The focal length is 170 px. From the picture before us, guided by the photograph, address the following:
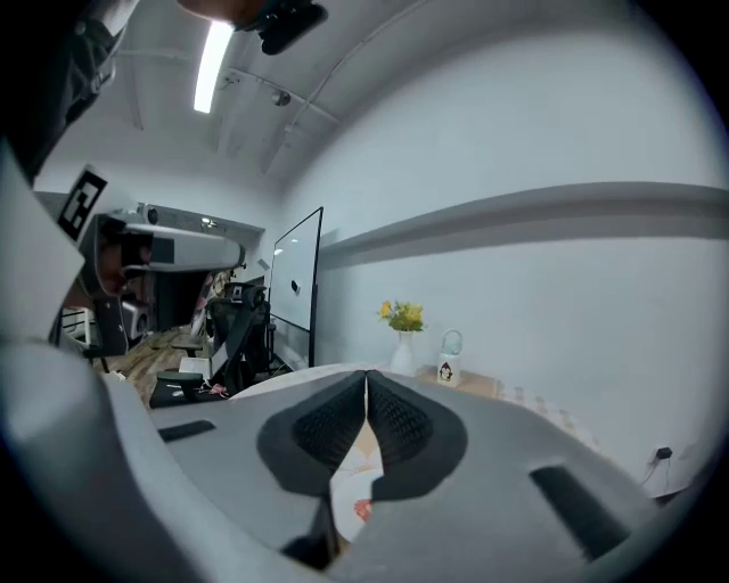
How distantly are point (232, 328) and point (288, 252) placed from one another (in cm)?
85.9

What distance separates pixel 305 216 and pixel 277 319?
5.615ft

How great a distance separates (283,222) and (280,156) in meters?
1.086

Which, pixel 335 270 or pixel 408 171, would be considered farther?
pixel 335 270

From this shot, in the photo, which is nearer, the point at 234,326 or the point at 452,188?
the point at 452,188

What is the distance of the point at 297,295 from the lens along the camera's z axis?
1.296 m

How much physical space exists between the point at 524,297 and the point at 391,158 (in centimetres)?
105.2

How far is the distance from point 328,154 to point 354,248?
124.3 cm

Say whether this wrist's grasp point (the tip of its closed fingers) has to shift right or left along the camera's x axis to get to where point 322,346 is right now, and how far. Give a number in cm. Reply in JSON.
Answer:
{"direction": "left", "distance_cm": 41.1}

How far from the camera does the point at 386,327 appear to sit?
104.6 cm

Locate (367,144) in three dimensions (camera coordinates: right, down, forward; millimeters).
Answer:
(5, -1127, 1126)

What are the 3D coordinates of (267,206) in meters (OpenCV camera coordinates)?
(-1.745, -1.408, 2.609)

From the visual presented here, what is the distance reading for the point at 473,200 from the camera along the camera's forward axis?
1.934ft

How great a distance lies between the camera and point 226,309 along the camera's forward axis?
1150 millimetres

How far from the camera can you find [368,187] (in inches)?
41.88

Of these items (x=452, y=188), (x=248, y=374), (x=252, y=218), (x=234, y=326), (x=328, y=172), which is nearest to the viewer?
(x=452, y=188)

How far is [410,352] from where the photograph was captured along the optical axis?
62.8cm

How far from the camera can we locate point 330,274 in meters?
1.556

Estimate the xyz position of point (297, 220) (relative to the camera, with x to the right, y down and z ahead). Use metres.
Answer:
(-0.843, -0.817, 1.947)

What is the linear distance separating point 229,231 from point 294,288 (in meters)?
5.319

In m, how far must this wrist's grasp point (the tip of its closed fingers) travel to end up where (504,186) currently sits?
0.797

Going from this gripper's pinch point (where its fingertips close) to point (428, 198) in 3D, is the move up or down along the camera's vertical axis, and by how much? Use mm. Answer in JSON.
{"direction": "up", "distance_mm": 474}

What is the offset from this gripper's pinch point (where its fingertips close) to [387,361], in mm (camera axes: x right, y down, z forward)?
(139, 414, 909)

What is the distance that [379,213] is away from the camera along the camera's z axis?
96.6 centimetres

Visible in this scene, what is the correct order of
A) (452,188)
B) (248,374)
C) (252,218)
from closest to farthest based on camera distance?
(452,188), (248,374), (252,218)

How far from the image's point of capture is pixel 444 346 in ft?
1.895
